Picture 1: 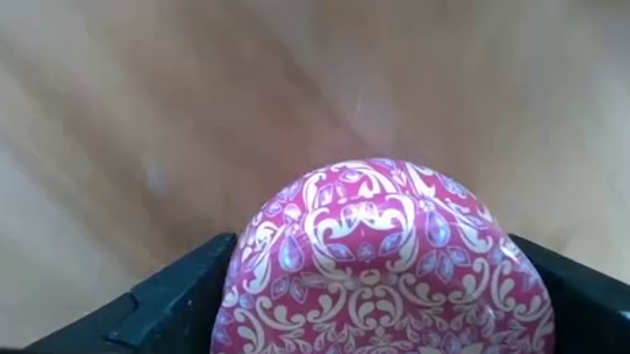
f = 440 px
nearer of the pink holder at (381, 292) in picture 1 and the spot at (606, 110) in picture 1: the pink holder at (381, 292) in picture 1
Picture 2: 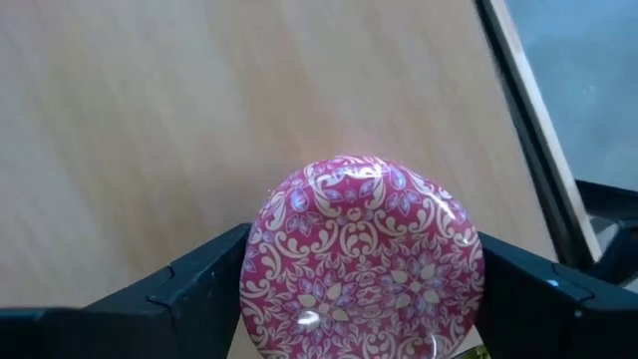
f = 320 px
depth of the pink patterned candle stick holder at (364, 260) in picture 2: 74 mm
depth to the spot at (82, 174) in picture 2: 98 mm
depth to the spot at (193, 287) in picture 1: 78 mm
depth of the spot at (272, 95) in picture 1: 102 mm
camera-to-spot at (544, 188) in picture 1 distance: 121 mm
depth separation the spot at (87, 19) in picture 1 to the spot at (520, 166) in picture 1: 26 mm
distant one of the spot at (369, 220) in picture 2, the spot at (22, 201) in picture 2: the spot at (22, 201) in picture 2
